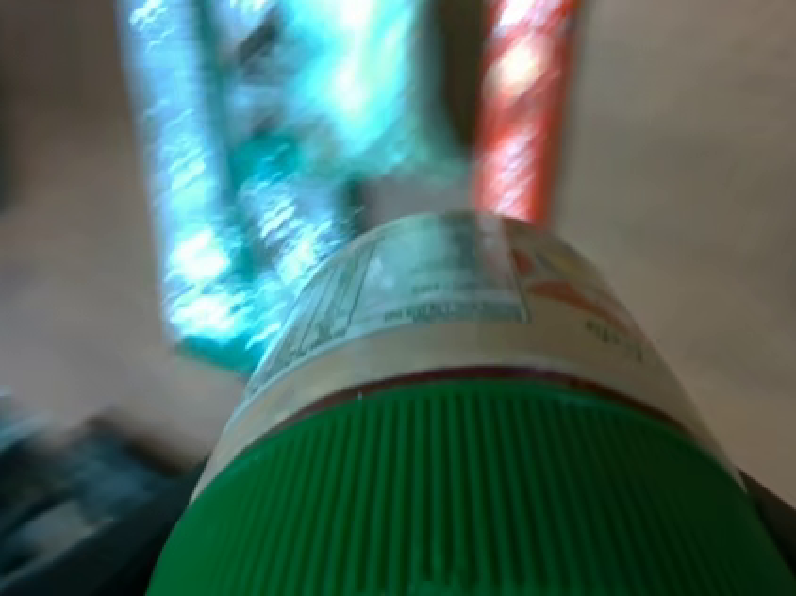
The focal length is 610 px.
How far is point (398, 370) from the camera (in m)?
0.071
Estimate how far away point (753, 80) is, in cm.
21.3
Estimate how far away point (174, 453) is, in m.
0.470
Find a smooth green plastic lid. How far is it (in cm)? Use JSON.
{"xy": [464, 485], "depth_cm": 5.7}
